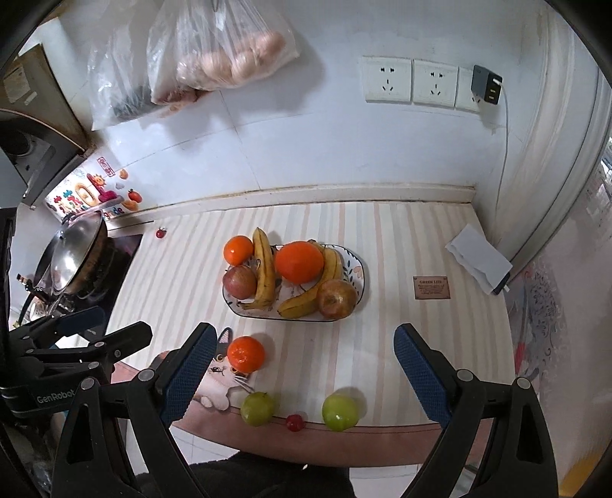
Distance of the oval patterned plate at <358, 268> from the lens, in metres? 0.43 m
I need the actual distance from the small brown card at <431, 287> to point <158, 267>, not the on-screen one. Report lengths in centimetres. 66 cm
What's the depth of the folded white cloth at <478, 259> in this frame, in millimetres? 387 mm
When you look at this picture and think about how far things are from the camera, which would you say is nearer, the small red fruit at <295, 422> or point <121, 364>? the small red fruit at <295, 422>
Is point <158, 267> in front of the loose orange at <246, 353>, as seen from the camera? no
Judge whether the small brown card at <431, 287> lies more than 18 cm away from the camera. yes
